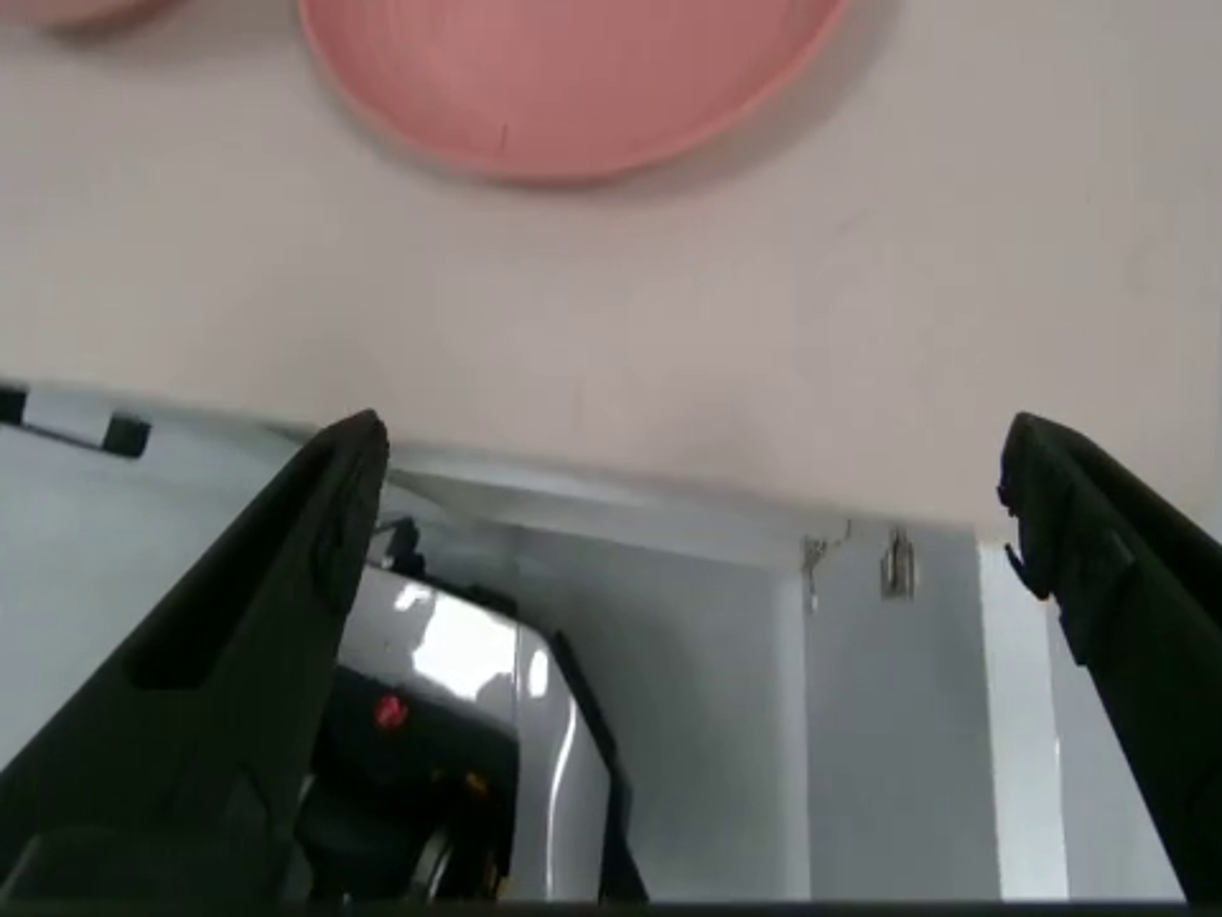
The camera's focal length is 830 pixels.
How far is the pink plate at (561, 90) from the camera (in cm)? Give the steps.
Physical size ~ 13.0 cm
Endpoints: (342, 90), (775, 90)
Apparent size = 775 - 342 = 433 px
Depth = focal length * physical size / apparent size = 830 * 13.0 / 433 = 24.9 cm
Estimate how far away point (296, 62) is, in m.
0.272
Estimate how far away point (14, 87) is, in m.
0.288
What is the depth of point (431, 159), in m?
0.257
